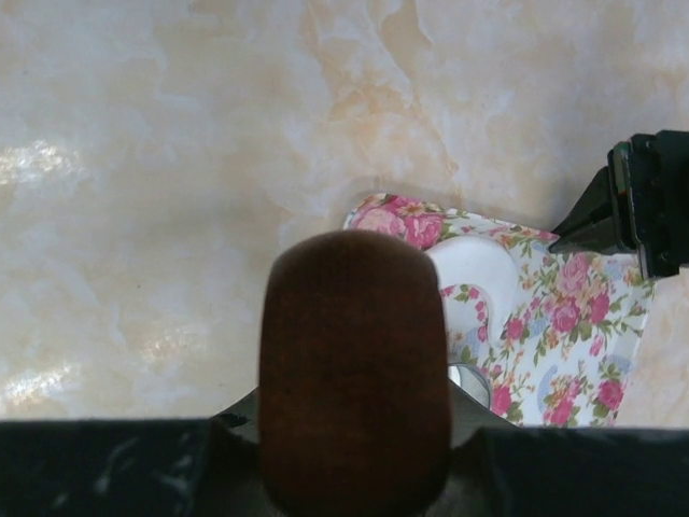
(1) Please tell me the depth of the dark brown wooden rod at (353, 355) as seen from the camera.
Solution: The depth is 5.5 cm.
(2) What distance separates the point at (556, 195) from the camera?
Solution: 32.2 cm or so.
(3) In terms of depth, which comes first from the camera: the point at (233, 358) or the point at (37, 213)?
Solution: The point at (37, 213).
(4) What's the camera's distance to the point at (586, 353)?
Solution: I'd estimate 37.1 cm.
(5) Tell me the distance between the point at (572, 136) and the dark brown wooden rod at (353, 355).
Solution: It's about 32.1 cm.
